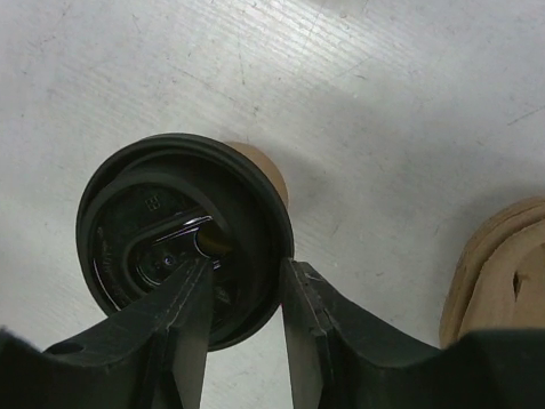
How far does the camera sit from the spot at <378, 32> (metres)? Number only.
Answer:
0.226
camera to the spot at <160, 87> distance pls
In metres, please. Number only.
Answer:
0.251
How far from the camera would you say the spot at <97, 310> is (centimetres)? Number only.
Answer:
29.8
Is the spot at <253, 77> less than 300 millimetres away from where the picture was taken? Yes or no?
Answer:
yes
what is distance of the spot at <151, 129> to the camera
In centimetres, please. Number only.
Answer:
25.9
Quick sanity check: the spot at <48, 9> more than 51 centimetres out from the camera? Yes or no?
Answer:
no
